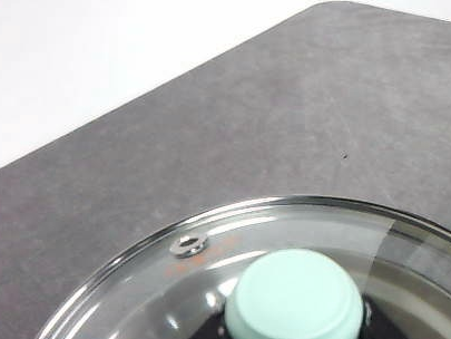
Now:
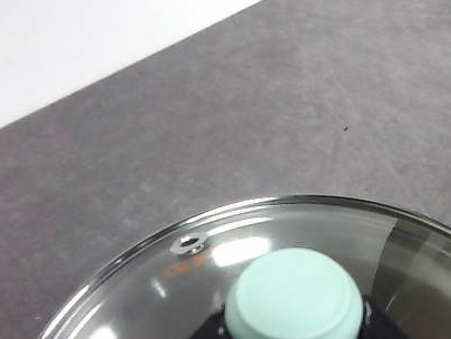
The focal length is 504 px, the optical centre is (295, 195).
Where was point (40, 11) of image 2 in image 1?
[58, 49]
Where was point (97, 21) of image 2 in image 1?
[111, 56]
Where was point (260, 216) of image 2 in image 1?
moved
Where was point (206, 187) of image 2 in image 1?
hidden
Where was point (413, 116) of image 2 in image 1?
[409, 144]
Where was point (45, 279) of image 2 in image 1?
hidden
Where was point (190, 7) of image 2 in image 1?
[198, 39]
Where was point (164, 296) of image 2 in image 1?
moved
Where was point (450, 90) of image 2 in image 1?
[444, 119]
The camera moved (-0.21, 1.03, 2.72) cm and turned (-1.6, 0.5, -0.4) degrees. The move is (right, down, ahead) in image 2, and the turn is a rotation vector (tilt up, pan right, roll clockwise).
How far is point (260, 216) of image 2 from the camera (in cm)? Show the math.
Match in image 1: it moved, so can't triangulate
Depth by eye ≈ 18.1 cm
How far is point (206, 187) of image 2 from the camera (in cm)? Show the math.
Match in image 1: hidden, so can't triangulate
Depth by eye ≈ 42.8 cm
